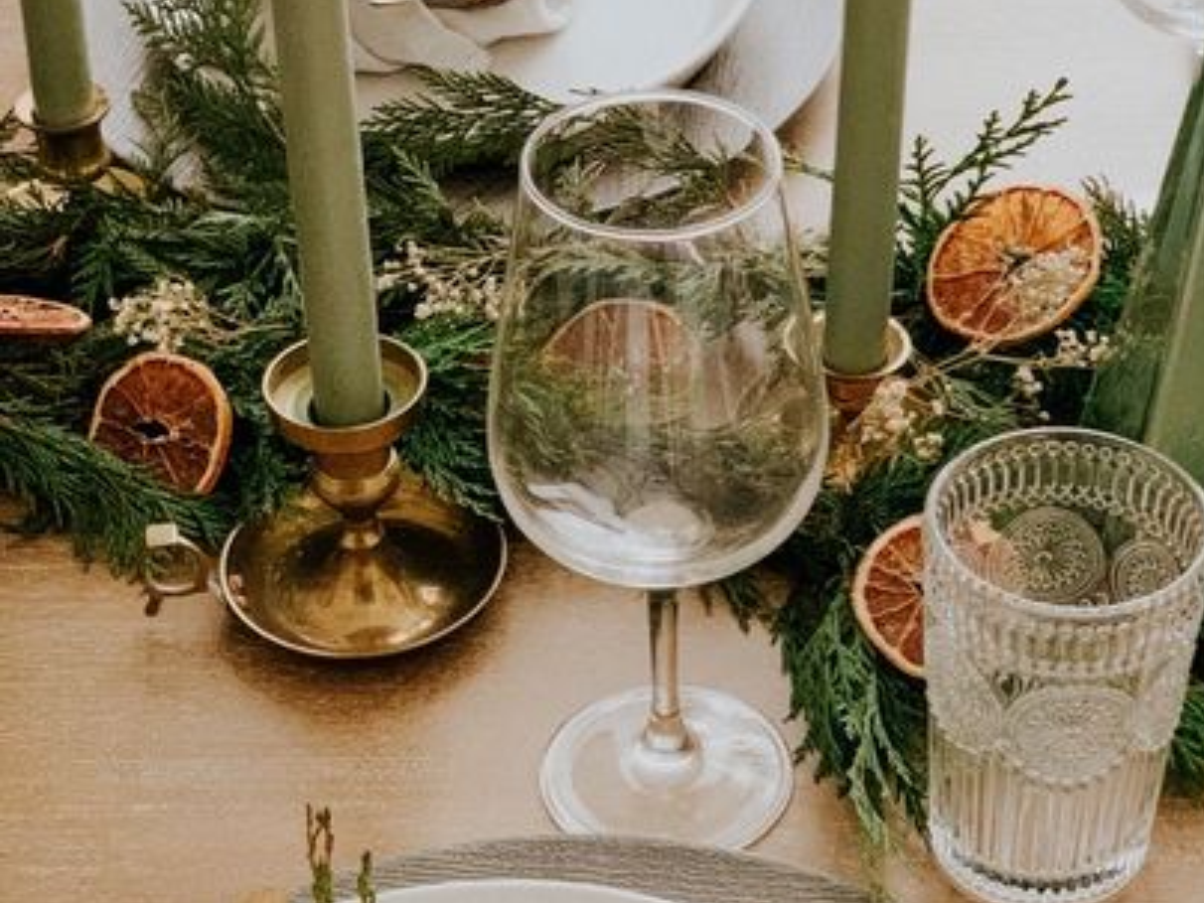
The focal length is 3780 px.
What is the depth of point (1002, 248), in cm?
125.4
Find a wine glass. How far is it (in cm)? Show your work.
Position in the image: (657, 430)
Endpoints: (645, 96), (669, 835)
Apparent span = sqrt((669 - 645)^2 + (835 - 96)^2) = 739 px
True span ≈ 20.4 cm
Distance from the camera = focal length * true span / apparent span = 3780 * 20.4 / 739 = 104.3 cm
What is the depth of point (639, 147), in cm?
106.2
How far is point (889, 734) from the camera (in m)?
1.138
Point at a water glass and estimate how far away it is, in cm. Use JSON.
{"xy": [1056, 657], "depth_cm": 105.2}
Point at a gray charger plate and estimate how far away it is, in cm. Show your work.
Position in the image: (737, 73)
Endpoints: (87, 25), (838, 19)
Apparent span = sqrt((838 - 87)^2 + (25 - 19)^2) = 751 px
True span ≈ 28.1 cm
Distance from the camera = focal length * true span / apparent span = 3780 * 28.1 / 751 = 141.4 cm
